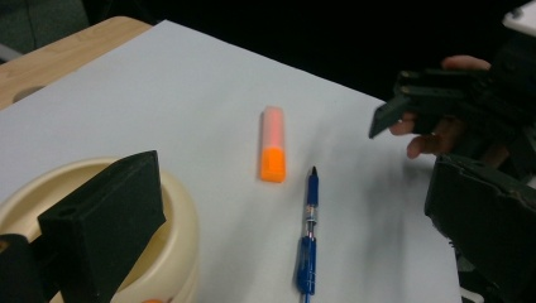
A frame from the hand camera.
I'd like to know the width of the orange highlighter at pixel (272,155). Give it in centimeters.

2.5 centimeters

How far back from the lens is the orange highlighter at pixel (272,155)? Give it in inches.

11.9 inches or so.

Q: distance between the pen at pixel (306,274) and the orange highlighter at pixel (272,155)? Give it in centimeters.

The distance is about 12.6 centimeters.

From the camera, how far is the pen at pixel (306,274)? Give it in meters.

Roughly 0.230 meters from the viewpoint.

